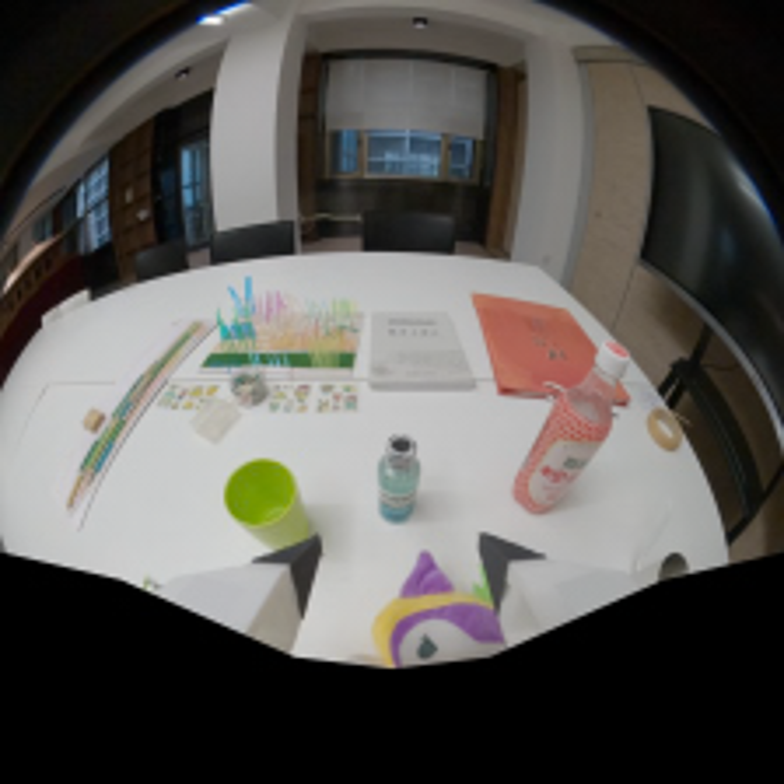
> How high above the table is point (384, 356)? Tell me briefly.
It's 1.5 centimetres up.
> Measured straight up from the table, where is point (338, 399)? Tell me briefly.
Its height is 0.0 centimetres.
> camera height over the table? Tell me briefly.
The camera is at 32.3 centimetres.
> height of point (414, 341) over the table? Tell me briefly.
It's 1.5 centimetres up.
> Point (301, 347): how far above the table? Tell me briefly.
It's 2.2 centimetres up.
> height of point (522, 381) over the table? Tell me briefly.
It's 2.0 centimetres up.
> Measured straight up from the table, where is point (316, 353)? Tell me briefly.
Its height is 2.8 centimetres.
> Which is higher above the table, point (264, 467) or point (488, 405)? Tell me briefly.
It's point (264, 467).
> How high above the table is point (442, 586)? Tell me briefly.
Its height is 6.0 centimetres.
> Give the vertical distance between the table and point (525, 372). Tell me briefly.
Its height is 1.9 centimetres.
